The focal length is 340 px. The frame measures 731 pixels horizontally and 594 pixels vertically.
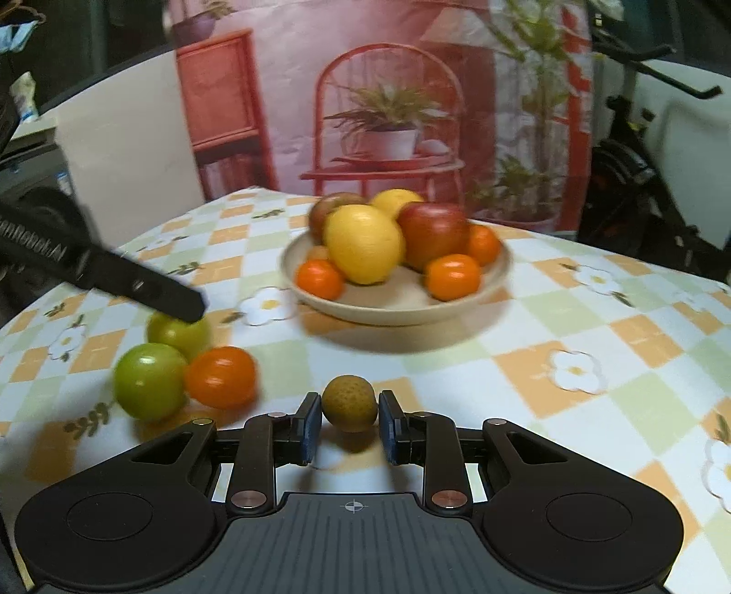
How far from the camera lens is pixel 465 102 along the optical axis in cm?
76.5

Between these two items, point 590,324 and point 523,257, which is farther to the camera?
point 523,257

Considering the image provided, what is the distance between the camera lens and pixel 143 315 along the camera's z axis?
0.286m

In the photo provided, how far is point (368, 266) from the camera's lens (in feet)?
0.782

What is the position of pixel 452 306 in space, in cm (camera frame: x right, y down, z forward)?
(6.3, -0.8, 20.4)

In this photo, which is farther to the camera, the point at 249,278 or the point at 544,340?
the point at 249,278

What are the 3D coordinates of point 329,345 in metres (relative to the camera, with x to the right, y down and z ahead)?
(-0.014, 0.017, 0.227)

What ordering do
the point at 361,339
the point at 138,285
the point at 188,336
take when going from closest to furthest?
the point at 138,285 → the point at 188,336 → the point at 361,339

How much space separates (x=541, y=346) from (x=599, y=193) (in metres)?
1.160

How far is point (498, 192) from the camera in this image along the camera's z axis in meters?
0.935

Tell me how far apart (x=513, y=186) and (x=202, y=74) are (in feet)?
3.124

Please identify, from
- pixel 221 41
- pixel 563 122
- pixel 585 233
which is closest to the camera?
pixel 221 41

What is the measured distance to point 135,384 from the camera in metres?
0.156

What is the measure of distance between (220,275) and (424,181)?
74.5 cm

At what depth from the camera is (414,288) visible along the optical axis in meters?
0.266

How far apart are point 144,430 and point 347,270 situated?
0.178 metres

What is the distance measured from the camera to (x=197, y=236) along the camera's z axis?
441mm

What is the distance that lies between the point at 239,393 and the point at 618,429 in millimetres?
211

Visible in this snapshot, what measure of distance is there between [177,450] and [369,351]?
0.152 metres

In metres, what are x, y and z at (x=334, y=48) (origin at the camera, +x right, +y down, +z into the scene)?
(-0.039, -0.674, 0.651)

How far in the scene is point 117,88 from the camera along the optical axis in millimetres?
791

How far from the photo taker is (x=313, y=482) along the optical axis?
146 mm

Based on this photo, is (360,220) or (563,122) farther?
(563,122)
